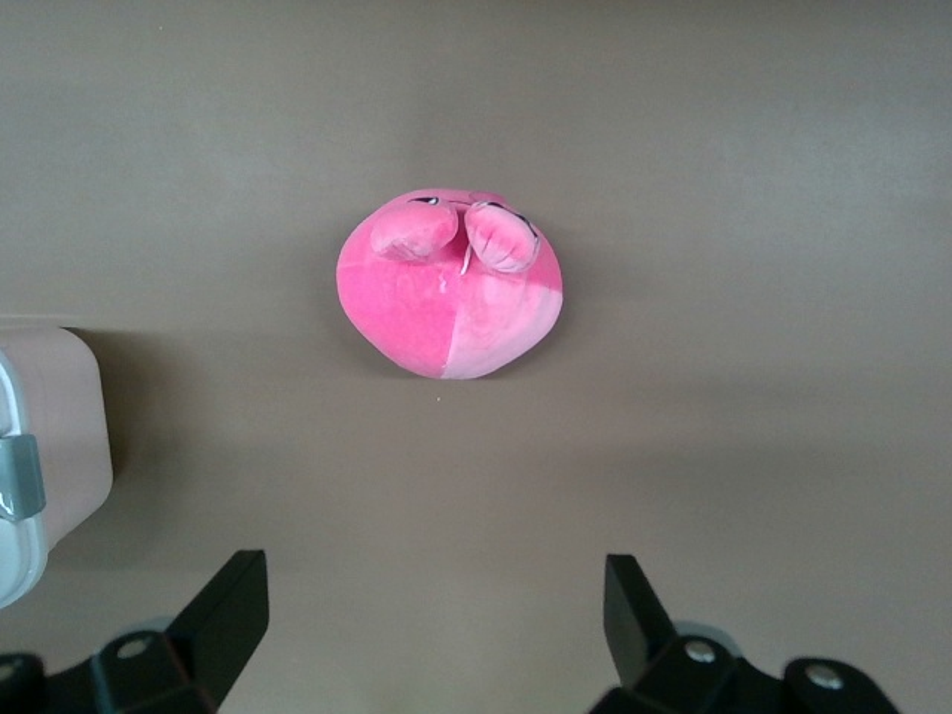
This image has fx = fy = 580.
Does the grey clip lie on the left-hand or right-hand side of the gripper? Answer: left
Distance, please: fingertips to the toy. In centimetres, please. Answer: 27 cm
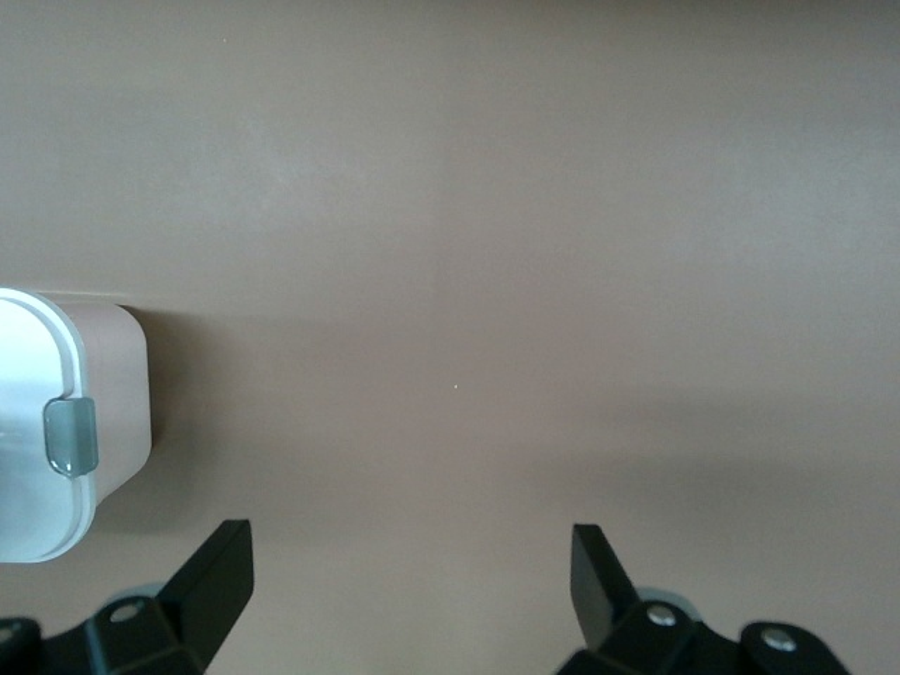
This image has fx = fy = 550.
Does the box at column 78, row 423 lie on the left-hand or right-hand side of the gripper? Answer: left
